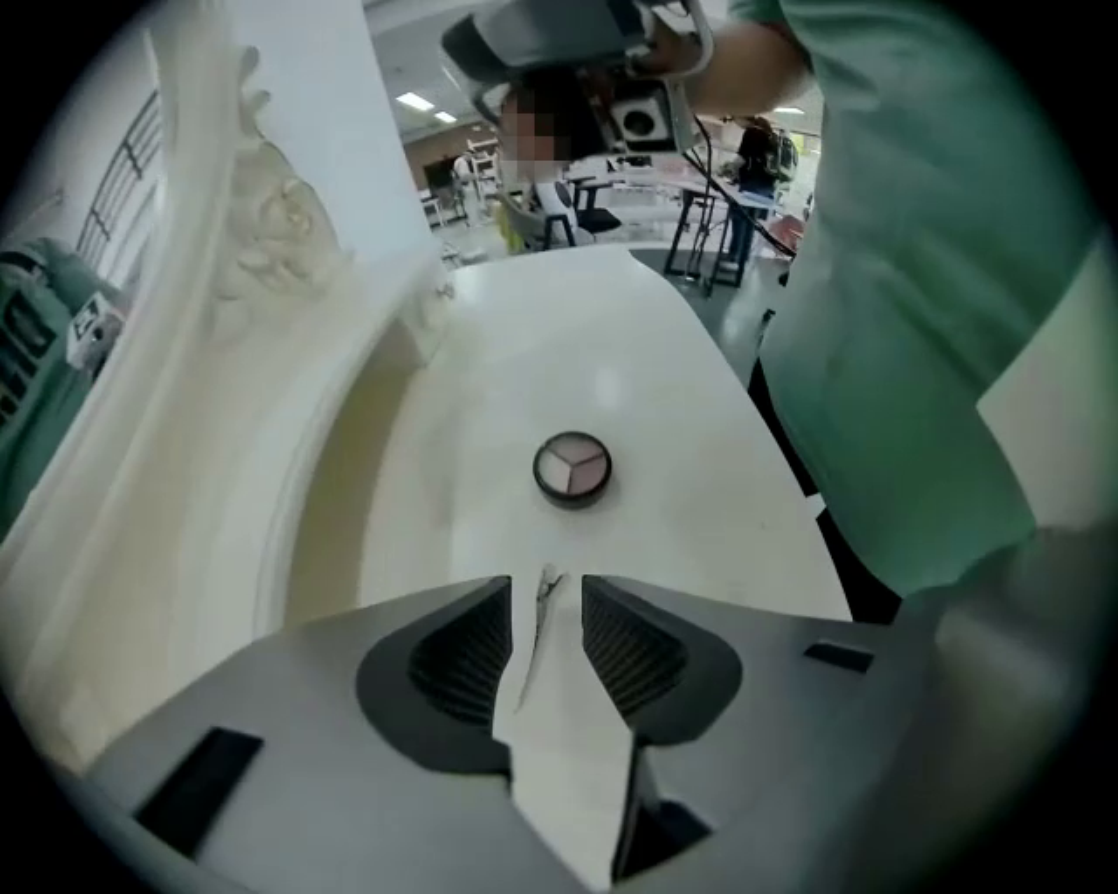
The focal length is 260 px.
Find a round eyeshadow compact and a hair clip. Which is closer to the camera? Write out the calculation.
Round eyeshadow compact: at (572, 470), depth ≈ 15.9 cm
Hair clip: at (538, 617), depth ≈ 13.0 cm
Compare the depths: 13.0 < 15.9
Answer: hair clip
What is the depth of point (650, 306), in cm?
27.5
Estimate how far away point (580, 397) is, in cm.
21.0
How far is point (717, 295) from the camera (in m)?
1.750
